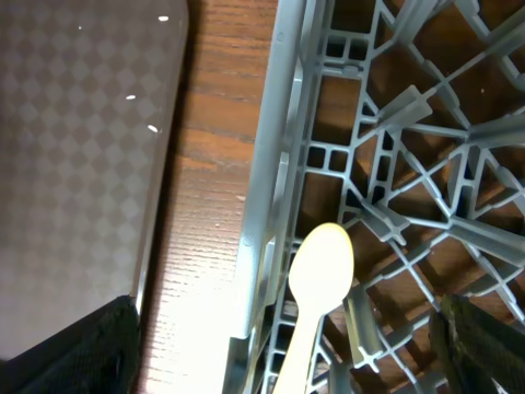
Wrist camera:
fingertip-to-brown diamond-textured serving tray near (x=57, y=70) lateral offset (inches; count left as positive) = 6
gripper approach offset of the brown diamond-textured serving tray near (x=57, y=70) (inches) = 7
